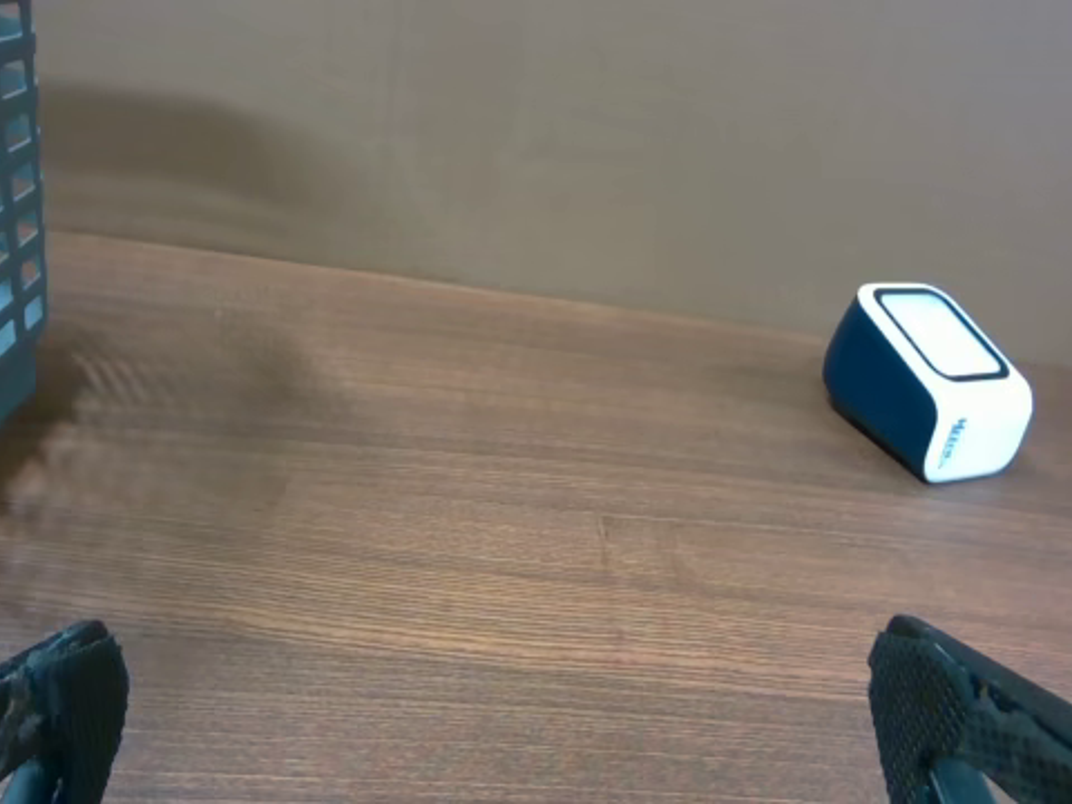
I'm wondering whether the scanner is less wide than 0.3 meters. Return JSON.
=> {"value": true}
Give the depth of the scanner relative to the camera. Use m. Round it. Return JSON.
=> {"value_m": 0.45}
